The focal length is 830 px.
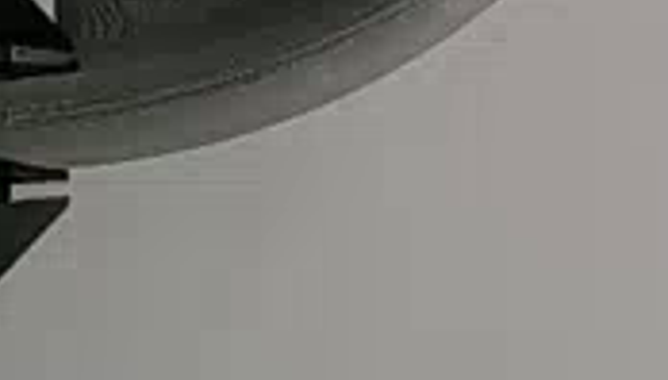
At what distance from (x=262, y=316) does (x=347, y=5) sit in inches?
9.96

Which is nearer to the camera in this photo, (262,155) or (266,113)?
(266,113)

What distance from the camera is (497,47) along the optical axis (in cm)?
35.8

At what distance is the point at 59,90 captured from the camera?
0.448ft

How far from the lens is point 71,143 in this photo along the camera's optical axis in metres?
0.14

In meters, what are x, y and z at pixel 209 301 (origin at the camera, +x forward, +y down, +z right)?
(0.371, 0.048, -0.053)

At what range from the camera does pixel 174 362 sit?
37.5 cm

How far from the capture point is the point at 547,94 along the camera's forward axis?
36.1 centimetres

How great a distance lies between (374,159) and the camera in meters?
0.36

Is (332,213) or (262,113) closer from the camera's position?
(262,113)

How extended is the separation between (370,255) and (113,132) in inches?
9.53

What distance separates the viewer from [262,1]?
0.496 feet

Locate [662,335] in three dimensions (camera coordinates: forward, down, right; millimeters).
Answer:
(376, 67, 151)

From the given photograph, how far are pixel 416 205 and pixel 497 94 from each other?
6.1 centimetres

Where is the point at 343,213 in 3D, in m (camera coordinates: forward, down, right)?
(0.367, 0.009, 0.005)

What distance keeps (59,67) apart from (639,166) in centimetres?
29.1

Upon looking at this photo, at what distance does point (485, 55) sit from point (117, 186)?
16.9 cm

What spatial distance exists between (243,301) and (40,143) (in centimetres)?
24.3

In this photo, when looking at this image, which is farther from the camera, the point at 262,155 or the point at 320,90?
the point at 262,155

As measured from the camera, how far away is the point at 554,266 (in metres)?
0.37

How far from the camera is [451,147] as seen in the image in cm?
36.3
